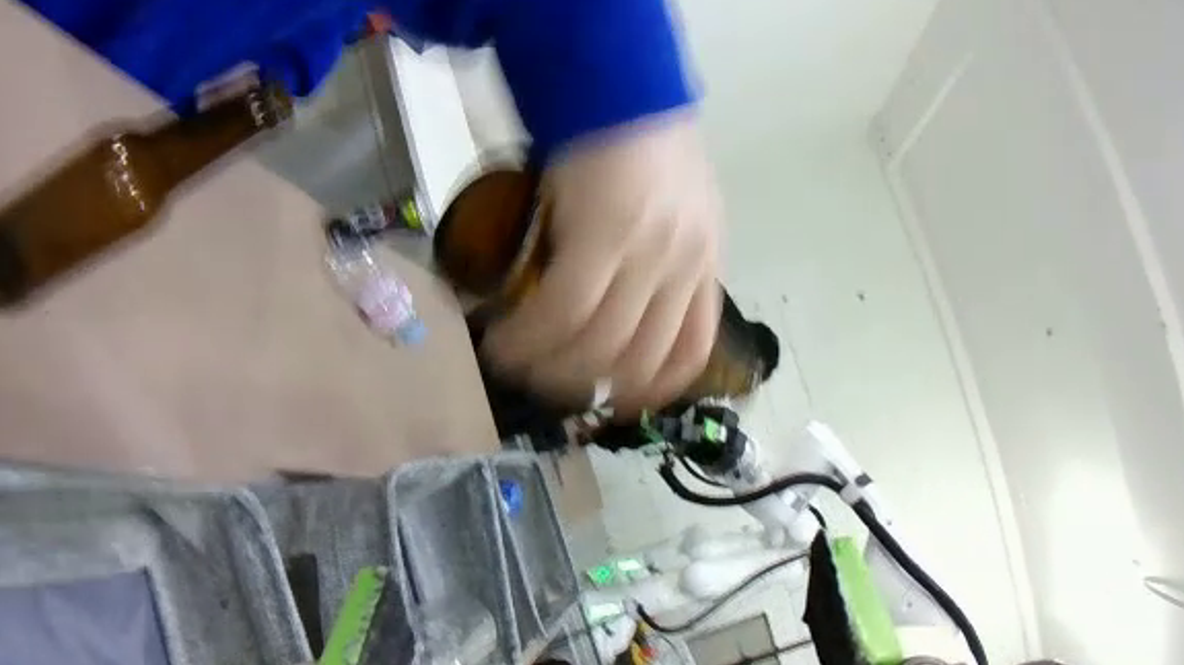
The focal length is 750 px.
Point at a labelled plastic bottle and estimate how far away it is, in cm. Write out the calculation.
Location: (377, 293)
Endpoints: (351, 299), (391, 270)
Span in pixels = √((391 − 351)² + (299 − 270)²) = 49 px
Actual span ≈ 5.5 cm
Depth = focal length × actual span ÷ span in pixels = 750 × 5.5 ÷ 49 = 84.2 cm
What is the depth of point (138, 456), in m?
0.396
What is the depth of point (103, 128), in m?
0.426
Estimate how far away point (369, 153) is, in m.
2.285
